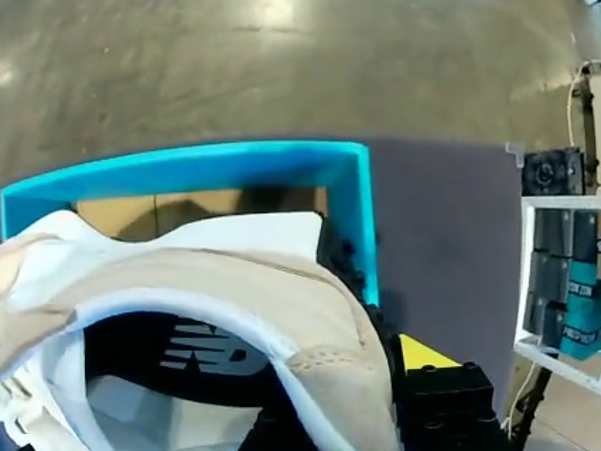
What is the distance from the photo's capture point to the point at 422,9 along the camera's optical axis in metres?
1.142

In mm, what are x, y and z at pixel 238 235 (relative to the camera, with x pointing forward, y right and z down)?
(118, -25, 4)

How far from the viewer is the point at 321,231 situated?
12.8cm

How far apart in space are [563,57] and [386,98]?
63.09 inches

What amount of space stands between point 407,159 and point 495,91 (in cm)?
134.1

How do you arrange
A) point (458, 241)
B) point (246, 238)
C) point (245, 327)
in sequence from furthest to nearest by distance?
point (458, 241)
point (246, 238)
point (245, 327)

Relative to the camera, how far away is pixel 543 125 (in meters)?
1.240

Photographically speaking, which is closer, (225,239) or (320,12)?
(225,239)

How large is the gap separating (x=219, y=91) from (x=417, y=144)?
976mm

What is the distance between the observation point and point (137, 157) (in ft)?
0.650

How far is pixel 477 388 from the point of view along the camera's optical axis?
0.064 metres

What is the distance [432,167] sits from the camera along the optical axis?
0.370 meters

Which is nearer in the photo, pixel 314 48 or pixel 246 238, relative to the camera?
pixel 246 238

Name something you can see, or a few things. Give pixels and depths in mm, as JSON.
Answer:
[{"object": "shoe", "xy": [177, 290], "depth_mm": 82}]

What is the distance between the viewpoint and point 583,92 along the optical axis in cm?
123.6

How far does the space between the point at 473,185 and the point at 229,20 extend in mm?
1246

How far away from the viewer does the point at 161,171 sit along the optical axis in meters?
0.229

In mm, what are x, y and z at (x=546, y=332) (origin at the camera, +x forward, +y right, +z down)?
(974, 1115, 526)
